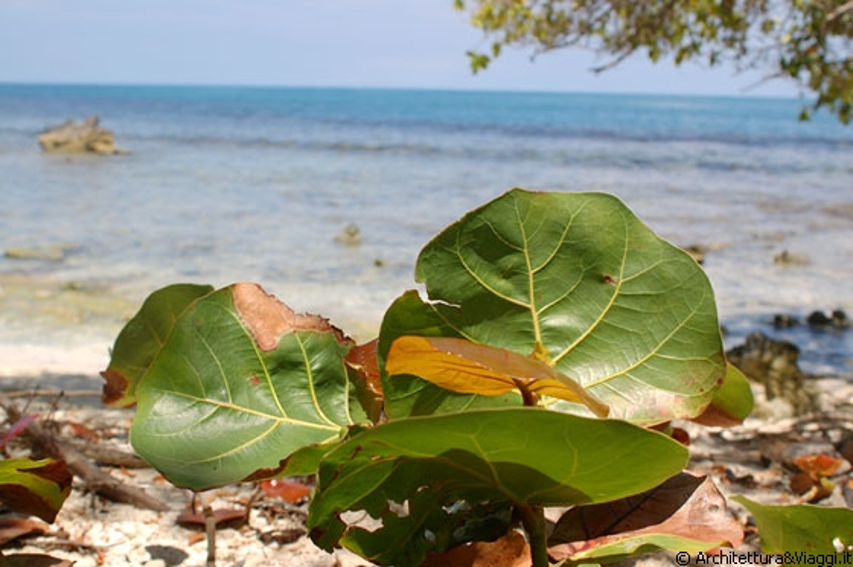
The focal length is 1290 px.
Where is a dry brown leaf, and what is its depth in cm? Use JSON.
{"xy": [649, 518], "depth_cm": 81.9}
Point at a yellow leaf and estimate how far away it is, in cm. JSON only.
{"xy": [482, 369], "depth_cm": 74.8}
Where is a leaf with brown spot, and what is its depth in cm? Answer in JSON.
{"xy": [244, 390], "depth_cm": 83.3}
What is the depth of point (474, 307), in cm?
80.9
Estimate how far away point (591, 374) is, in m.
0.812
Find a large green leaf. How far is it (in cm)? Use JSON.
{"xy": [575, 302], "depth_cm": 81.7}
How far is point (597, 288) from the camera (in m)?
0.812
